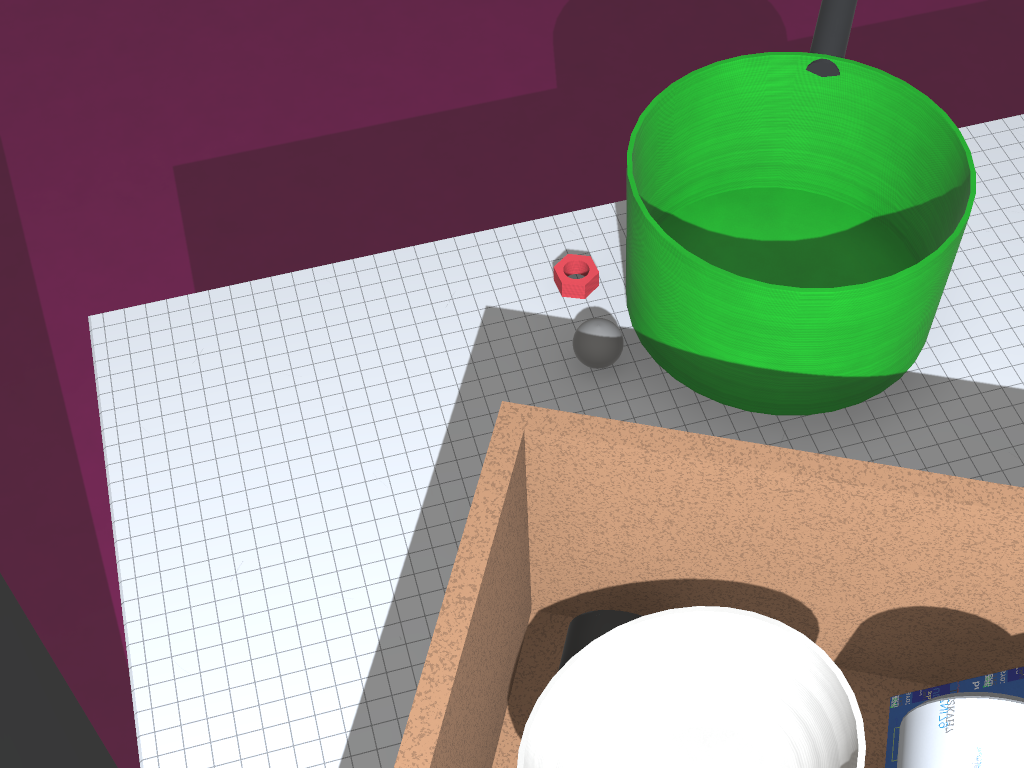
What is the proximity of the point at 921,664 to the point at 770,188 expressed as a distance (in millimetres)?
369

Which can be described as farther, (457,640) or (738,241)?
(738,241)

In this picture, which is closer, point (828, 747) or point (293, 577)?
point (828, 747)

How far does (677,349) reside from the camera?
86.7 cm

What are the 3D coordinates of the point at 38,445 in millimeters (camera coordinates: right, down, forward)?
(-660, 86, 2022)

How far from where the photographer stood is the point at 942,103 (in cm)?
239.7

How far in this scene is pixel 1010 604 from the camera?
682 millimetres

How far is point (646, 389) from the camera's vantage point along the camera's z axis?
0.887 m

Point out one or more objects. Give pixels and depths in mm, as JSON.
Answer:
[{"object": "nut", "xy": [576, 267], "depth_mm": 942}, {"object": "pot", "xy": [792, 214], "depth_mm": 969}]

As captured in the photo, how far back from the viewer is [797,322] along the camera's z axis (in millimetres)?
800

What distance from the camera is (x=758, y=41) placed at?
8.231ft

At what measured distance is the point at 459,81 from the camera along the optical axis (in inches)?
97.19

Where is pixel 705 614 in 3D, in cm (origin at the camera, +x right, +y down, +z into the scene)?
(9.1, 10.8, 68.2)

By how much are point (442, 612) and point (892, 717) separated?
0.807 feet

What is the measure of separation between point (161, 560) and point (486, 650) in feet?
0.824

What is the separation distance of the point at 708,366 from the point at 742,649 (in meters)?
0.225

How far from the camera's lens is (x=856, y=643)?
742mm

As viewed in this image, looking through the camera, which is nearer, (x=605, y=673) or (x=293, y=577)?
(x=605, y=673)
